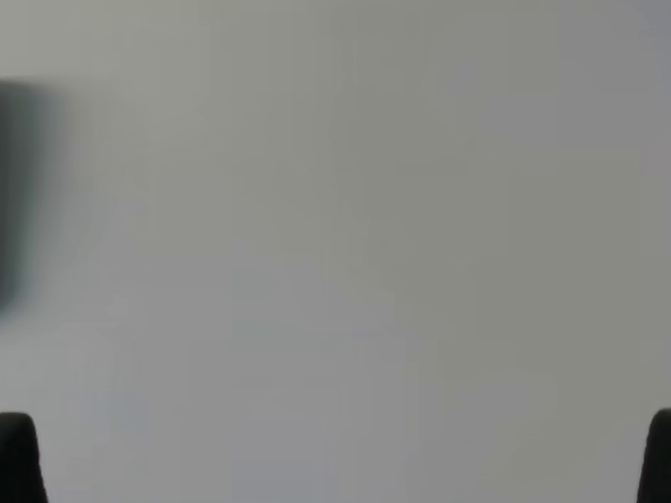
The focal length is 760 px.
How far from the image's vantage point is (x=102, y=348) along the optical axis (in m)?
0.376

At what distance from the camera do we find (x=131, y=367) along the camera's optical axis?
372 mm

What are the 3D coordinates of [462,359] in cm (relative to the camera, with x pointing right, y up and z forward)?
(6.4, -5.5, 39.1)

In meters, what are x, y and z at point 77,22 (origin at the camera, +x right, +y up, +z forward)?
(-0.166, 0.147, 0.490)

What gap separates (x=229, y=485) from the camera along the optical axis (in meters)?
0.347

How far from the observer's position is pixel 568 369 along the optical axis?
395 millimetres

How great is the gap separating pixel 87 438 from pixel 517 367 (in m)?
0.211

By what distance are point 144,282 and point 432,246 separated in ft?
0.515

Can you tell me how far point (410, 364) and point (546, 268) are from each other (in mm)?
100

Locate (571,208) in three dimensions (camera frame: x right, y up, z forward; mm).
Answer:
(136, 25, 450)

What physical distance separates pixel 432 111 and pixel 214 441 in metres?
0.244

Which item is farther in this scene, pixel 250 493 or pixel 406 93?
pixel 406 93

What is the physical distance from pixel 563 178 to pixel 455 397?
0.524ft

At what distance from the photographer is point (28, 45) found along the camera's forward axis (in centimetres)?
47.6

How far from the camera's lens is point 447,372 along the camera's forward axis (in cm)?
38.7

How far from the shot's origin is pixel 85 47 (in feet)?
1.573

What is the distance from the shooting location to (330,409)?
1.215 ft

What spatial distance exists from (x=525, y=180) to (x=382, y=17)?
0.155 meters

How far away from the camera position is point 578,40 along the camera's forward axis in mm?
526
